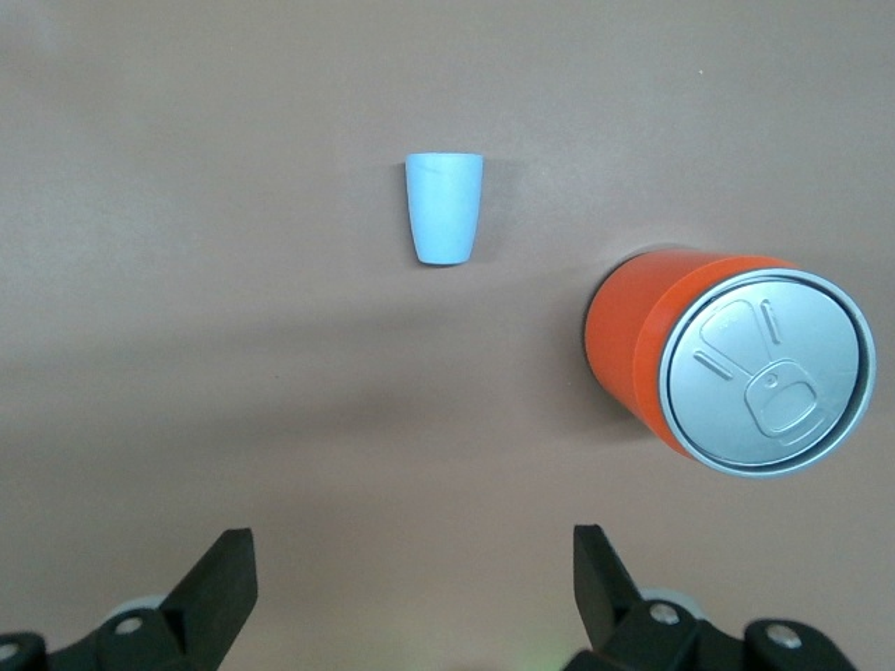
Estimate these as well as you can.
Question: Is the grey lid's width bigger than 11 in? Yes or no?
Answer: no

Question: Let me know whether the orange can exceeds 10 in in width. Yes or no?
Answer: no

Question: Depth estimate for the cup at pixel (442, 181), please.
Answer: 20.2 in

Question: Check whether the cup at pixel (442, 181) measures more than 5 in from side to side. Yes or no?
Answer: no

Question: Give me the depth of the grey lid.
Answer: 16.3 in

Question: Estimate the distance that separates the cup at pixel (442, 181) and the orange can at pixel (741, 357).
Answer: 11.8 in

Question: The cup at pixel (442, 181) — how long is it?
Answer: 4.3 in

